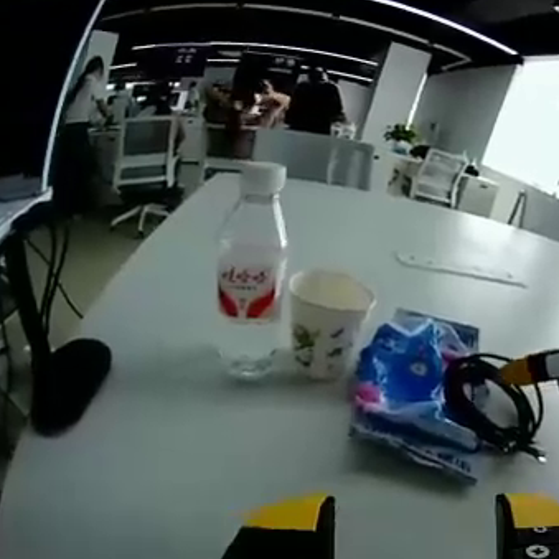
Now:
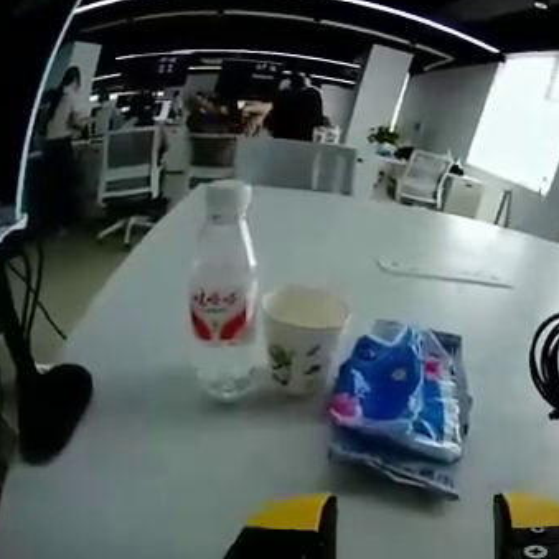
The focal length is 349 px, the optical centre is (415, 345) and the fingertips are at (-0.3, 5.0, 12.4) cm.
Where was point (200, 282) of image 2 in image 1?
[230, 260]
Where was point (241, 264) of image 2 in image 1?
[272, 244]
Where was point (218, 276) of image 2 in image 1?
[248, 254]
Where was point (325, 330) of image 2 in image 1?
[351, 313]
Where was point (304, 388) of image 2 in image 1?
[325, 370]
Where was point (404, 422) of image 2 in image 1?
[426, 406]
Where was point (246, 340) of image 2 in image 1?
[272, 319]
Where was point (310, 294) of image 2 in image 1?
[336, 278]
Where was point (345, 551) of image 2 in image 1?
[350, 543]
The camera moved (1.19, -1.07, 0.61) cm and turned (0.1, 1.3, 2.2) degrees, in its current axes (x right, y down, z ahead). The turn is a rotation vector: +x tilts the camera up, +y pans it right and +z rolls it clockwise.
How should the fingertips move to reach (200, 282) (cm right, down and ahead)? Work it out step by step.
In image 1: (230, 260)
Lens distortion: too large to triangulate
Depth by eye ≈ 20.0 cm
Right of the camera ≈ -14.5 cm
Down from the camera ≈ -4.2 cm
Offset = (right, down, depth) - fingertips = (-14.5, -4.2, 20.0) - (-0.3, 5.0, 12.4) = (-14.2, -9.2, 7.6) cm
Between the fingers? no
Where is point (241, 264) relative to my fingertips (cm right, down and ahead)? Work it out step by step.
In image 1: (272, 244)
Lens distortion: too large to triangulate
Depth by eye ≈ 21.2 cm
Right of the camera ≈ -11.9 cm
Down from the camera ≈ -5.5 cm
Offset = (right, down, depth) - fingertips = (-11.9, -5.5, 21.2) - (-0.3, 5.0, 12.4) = (-11.6, -10.5, 8.8) cm
Between the fingers? no
